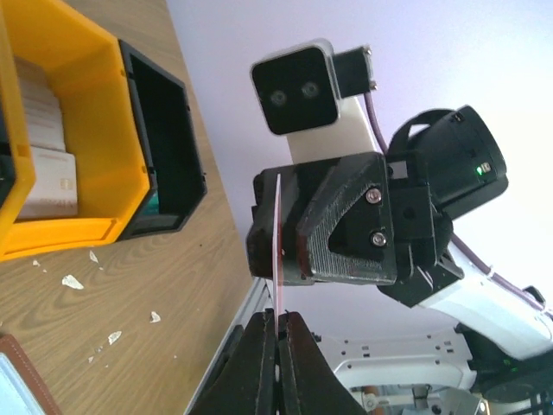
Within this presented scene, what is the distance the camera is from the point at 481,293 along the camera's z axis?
0.316 meters

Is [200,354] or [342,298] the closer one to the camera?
[200,354]

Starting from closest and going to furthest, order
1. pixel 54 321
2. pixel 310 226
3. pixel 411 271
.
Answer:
1. pixel 310 226
2. pixel 411 271
3. pixel 54 321

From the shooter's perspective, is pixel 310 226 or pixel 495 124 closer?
pixel 310 226

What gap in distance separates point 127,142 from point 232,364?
0.272 m

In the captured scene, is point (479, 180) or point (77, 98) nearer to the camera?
point (479, 180)

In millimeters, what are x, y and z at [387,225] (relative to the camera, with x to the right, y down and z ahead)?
(51, 6, 153)

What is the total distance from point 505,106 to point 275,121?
1.955 ft

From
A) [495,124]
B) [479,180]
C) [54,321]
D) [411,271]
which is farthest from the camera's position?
[495,124]

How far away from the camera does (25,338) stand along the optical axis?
24.3cm

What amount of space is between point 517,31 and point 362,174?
634mm

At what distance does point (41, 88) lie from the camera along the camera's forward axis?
290 millimetres

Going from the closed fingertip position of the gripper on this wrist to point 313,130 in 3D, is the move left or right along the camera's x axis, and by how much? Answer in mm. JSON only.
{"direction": "right", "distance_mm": 20}

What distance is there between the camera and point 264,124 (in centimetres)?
68.6

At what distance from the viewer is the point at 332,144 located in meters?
0.187

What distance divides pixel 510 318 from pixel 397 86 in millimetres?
443

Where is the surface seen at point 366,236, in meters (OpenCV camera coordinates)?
(0.042, 0.012, 0.155)

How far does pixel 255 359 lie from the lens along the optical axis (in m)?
0.066

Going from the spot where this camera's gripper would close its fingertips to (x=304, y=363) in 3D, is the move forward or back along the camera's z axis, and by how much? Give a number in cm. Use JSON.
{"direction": "back", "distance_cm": 3.1}

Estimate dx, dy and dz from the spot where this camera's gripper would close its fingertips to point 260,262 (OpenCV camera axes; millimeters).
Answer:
(-6, -15, 31)

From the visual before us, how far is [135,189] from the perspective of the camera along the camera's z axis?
292 mm

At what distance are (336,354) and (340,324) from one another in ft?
1.109

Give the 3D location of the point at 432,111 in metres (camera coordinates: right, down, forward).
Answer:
(0.125, -0.079, 0.268)

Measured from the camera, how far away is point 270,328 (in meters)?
0.082

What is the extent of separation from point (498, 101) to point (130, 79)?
61.0cm

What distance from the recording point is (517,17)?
56.0cm

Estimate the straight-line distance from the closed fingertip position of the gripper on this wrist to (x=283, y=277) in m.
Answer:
0.032
